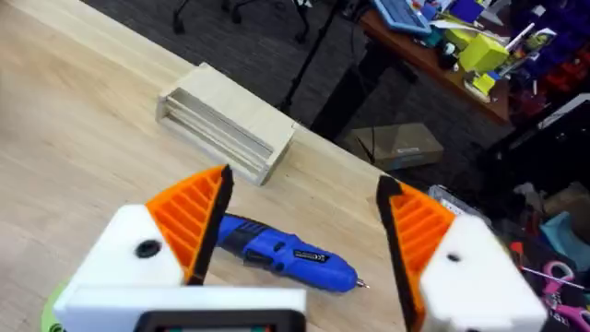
I want to know how far the point at [50, 105] is from the camera. Round it. Tell me briefly.
Answer:
It's about 44 cm away.
Need depth of the point at [51, 292] from the camera. Round it. Tell me briefly.
Answer:
33 cm, roughly.
From the camera, how far is the blue screwdriver? Round it. Tell me briefly. If it isn't there, say not visible.
Answer:
42 cm from the camera.
